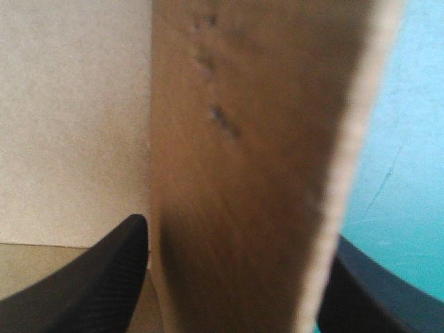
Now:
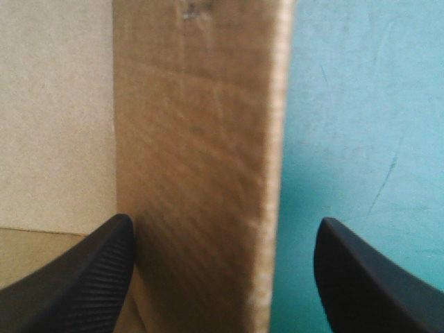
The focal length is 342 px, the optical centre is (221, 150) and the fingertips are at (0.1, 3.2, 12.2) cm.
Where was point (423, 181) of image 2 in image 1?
[418, 190]
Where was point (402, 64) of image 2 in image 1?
[409, 69]
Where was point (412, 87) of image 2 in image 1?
[417, 93]
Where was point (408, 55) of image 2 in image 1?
[417, 58]
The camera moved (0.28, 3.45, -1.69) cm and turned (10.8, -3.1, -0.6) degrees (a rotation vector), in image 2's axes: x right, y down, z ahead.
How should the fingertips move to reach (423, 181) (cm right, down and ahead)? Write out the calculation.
In image 1: (418, 190)
Lens distortion: small
With the camera's turn undone = (418, 190) rotated by (-10.8, 3.1, 0.6) degrees = (452, 263)
Shift in y = 263 − 181 = 82 px
Pixels from centre = 263 − 150 = 113 px
Depth = (focal length × move down − pixels from centre × move ahead) ÷ shift = (342 × 3.45 − 113 × (-1.69)) ÷ 82 = (1179.9 − (-190.97)) ÷ 82 = 1370.87 ÷ 82 = 16.7 cm
Right of the camera = (x − centre x) × depth ÷ focal length = (423 − 221) × 16.7 ÷ 342 = 9.9 cm
Down from the camera = (y − centre y) × depth ÷ focal length = (181 − 150) × 16.7 ÷ 342 = 1.5 cm
From the fingertips = (right, down, depth) − fingertips = (9.9, 1.5, 16.7) − (0.1, 3.2, 12.2) = (9.8, -1.7, 4.5) cm
Between the fingers? no
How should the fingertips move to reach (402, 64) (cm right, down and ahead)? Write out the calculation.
In image 1: (409, 69)
Lens distortion: small
With the camera's turn undone = (409, 69) rotated by (-10.8, 3.1, 0.6) degrees = (429, 136)
Shift in y = 136 − 64 = 72 px
Pixels from centre = 136 − 150 = -14 px
Depth = (focal length × move down − pixels from centre × move ahead) ÷ shift = (342 × 3.45 − (-14) × (-1.69)) ÷ 72 = (1179.9 − 23.66) ÷ 72 = 1156.24 ÷ 72 = 16.1 cm
Right of the camera = (x − centre x) × depth ÷ focal length = (402 − 221) × 16.1 ÷ 342 = 8.5 cm
Down from the camera = (y − centre y) × depth ÷ focal length = (64 − 150) × 16.1 ÷ 342 = -4.0 cm
From the fingertips = (right, down, depth) − fingertips = (8.5, -4.0, 16.1) − (0.1, 3.2, 12.2) = (8.4, -7.2, 3.9) cm
Between the fingers? no
